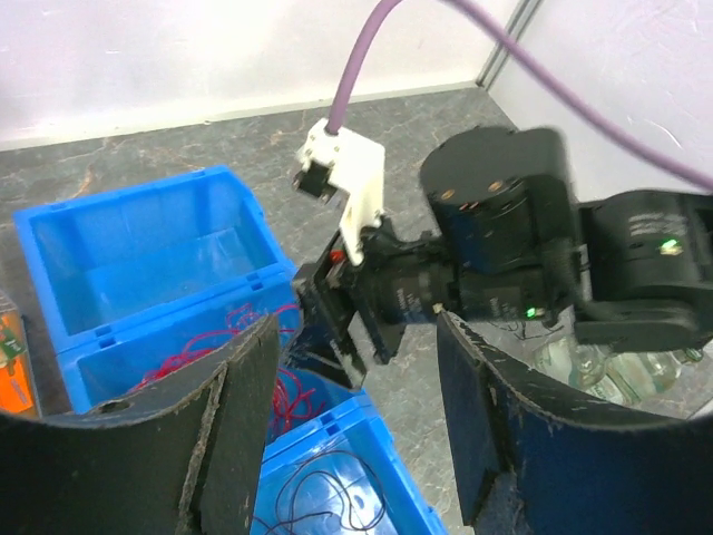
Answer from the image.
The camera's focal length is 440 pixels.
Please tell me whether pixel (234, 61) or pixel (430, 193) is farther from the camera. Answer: Pixel (234, 61).
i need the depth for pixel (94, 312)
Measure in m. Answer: 0.471 metres.
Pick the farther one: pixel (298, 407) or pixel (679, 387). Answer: Pixel (679, 387).
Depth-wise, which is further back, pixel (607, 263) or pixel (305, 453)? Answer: Pixel (305, 453).
